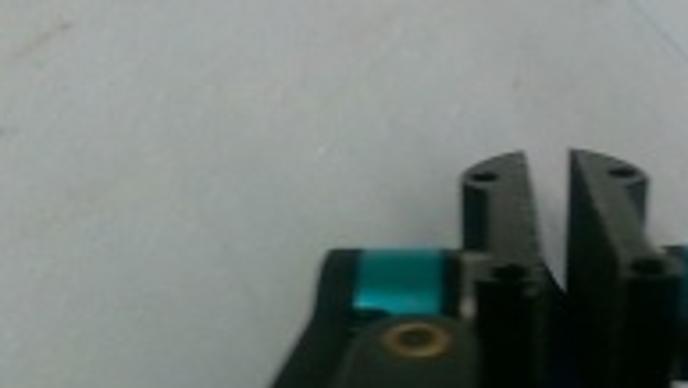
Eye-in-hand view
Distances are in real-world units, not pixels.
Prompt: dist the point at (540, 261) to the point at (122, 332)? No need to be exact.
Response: 3 inches

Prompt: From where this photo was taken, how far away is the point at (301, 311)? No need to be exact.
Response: 5 inches

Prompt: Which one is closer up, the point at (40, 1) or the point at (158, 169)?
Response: the point at (158, 169)

